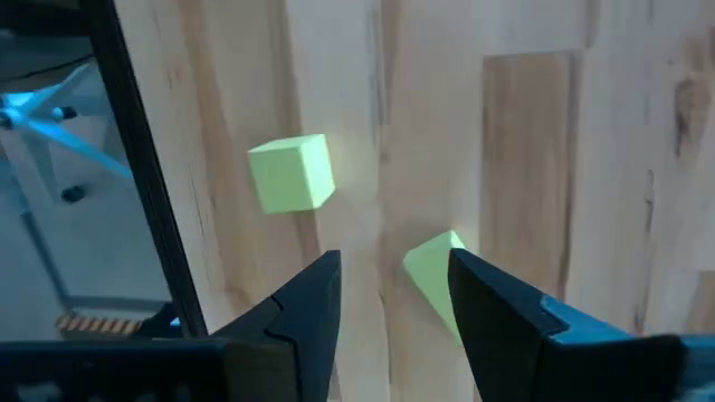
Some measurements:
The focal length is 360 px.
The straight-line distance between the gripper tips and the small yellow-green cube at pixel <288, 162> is 7.8 cm.
